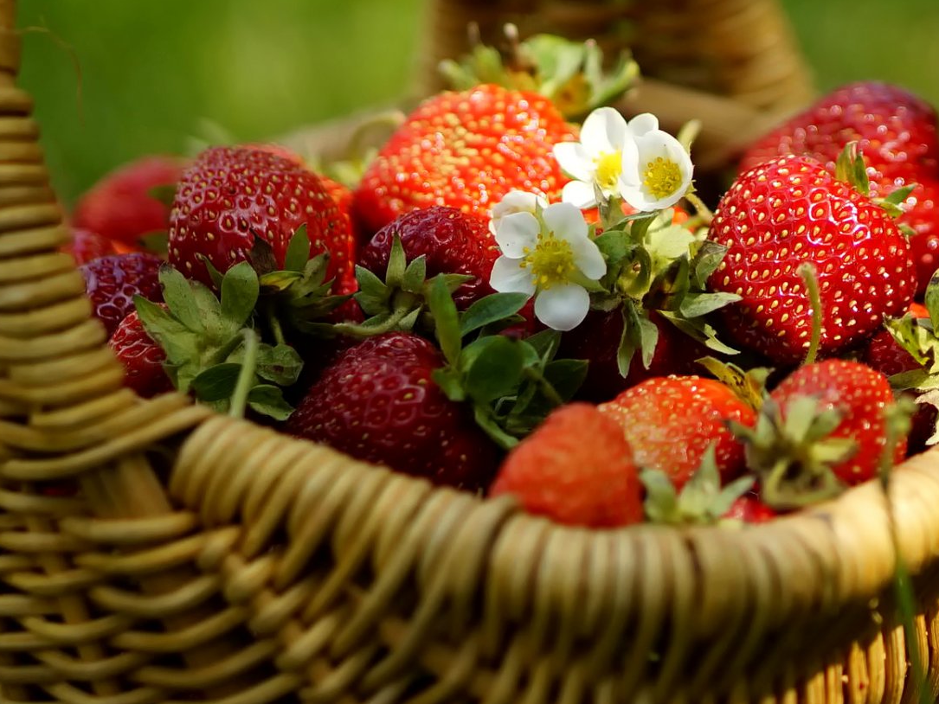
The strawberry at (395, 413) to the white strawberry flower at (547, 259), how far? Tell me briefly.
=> Just about 3.8 cm.
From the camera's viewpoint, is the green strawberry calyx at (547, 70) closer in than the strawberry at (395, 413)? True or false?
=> false
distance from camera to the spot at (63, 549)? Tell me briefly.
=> Estimated at 35.4 cm.
